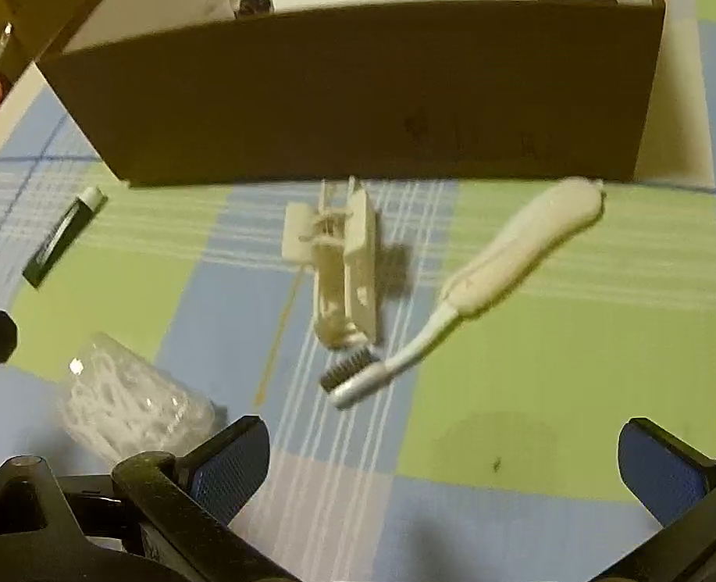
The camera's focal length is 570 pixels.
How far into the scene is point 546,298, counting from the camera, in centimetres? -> 27.7 cm
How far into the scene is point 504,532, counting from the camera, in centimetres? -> 22.7 cm
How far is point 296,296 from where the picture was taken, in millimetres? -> 314 mm
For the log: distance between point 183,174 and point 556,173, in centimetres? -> 23.5 cm
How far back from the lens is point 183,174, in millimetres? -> 371 mm
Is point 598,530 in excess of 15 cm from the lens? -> yes
